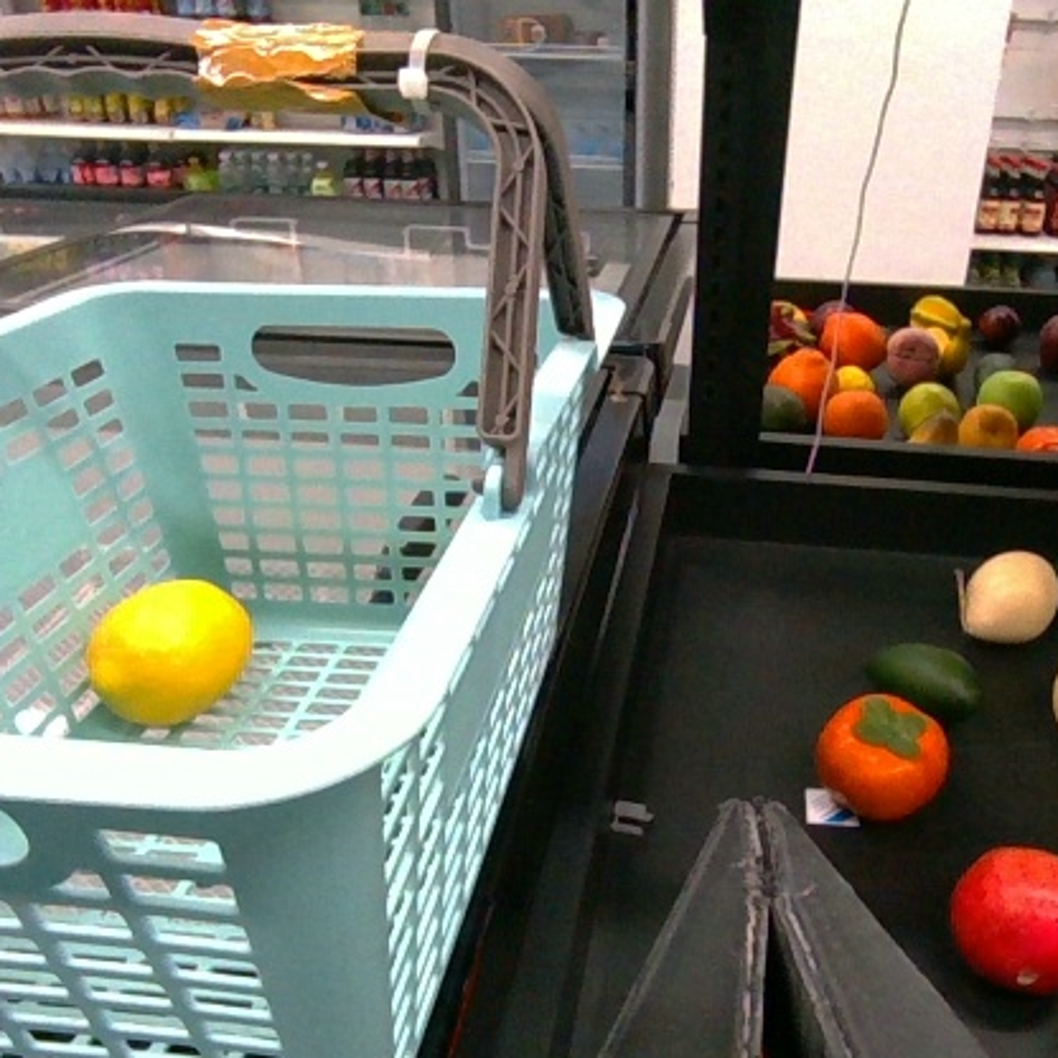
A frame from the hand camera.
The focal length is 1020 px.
the likeliest lemon near x=169, y=649 est. width: 7.4 centimeters
distance camera to the green apple near x=927, y=400: 123.7 centimeters
deeper of the likeliest lemon near x=169, y=649 and the red apple near x=1023, y=909: the red apple
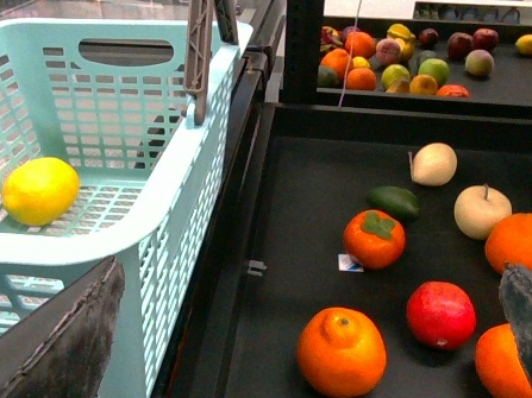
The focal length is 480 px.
distance camera to the green apple near x=435, y=67: 129.1 centimeters
deeper of the likeliest lemon near x=41, y=189 and the red apple near x=486, y=37: the red apple
